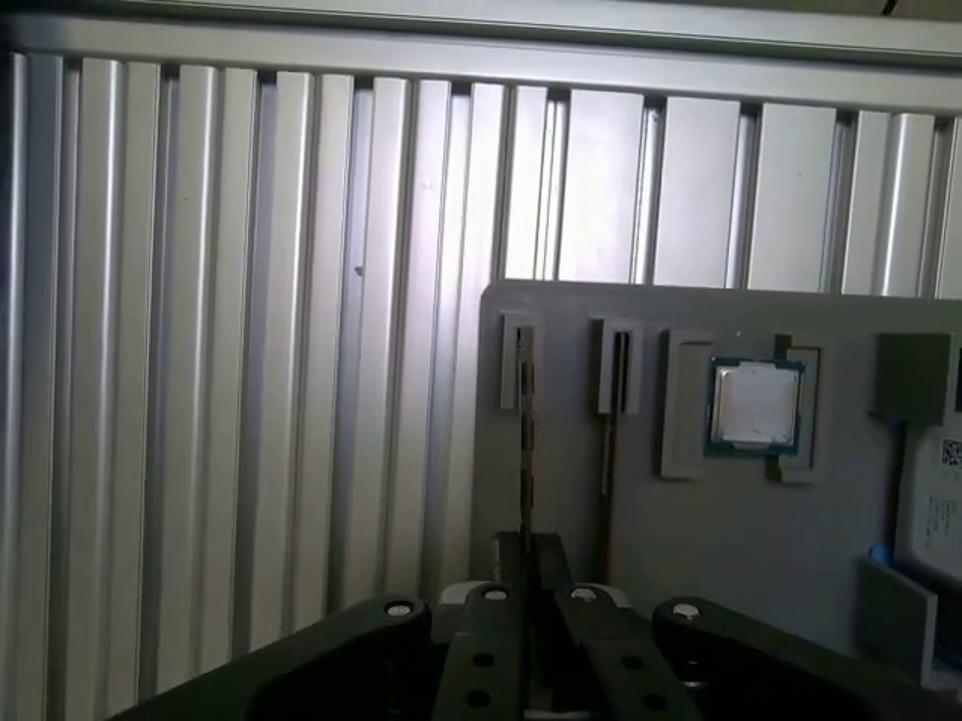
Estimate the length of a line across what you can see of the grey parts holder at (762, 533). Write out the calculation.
Real size ≈ 17.0 cm
Opposite edges: (477, 451), (896, 476)
Size in pixels = √((896 - 477)² + (476 - 451)²) = 420 px
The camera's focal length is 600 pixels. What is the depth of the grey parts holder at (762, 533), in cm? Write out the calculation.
Depth = focal length × real size / size in pixels = 600 × 17.0 / 420 = 24.3 cm
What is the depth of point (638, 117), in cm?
23.9
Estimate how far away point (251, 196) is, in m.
0.24
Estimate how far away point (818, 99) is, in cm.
23.8
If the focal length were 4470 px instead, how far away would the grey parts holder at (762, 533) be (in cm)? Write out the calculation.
Depth = focal length × real size / size in pixels = 4470 × 17.0 / 420 = 180.9 cm
